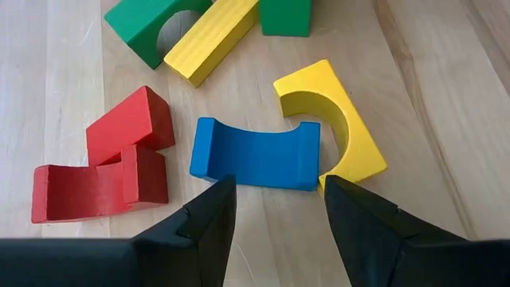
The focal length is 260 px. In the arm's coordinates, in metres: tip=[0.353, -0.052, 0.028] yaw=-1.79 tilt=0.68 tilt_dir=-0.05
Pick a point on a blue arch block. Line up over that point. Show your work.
Blue arch block: at (253, 154)
Going straight down, the gripper lands at: (284, 199)
Gap right in the image ≈ -0.014 m
Gap up in the image ≈ 0.023 m
Image right, in the arm's axes = (cos(yaw), sin(yaw)) = (cos(-1.79), sin(-1.79)) = (-0.217, -0.976)
Image up, in the arm's axes = (-sin(yaw), cos(yaw)) = (0.976, -0.217)
Move = gap right × image right + gap up × image up = -0.014 × (-0.217, -0.976) + 0.023 × (0.976, -0.217) = (0.025, 0.009) m
New position = tip + move = (0.353, -0.052) + (0.025, 0.009) = (0.378, -0.043) m
Distance to move = √(0.025² + 0.009²) = 0.027 m
Lined up already (within 0.02 m)? 0.027 ≥ 0.02, so no
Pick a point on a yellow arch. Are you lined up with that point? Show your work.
Yellow arch: at (331, 119)
Going straight down, the gripper lands at: (284, 199)
Gap right in the image ≈ 0.027 m
Gap up in the image ≈ 0.041 m
Image right, in the arm's axes = (cos(yaw), sin(yaw)) = (cos(-1.79), sin(-1.79)) = (-0.217, -0.976)
Image up, in the arm's axes = (-sin(yaw), cos(yaw)) = (0.976, -0.217)
Move = gap right × image right + gap up × image up = 0.027 × (-0.217, -0.976) + 0.041 × (0.976, -0.217) = (0.034, -0.035) m
New position = tip + move = (0.353, -0.052) + (0.034, -0.035) = (0.387, -0.087) m
Distance to move = √(0.034² + (-0.035)²) = 0.049 m
Lined up (within 0.02 m)? 0.049 ≥ 0.02, so no
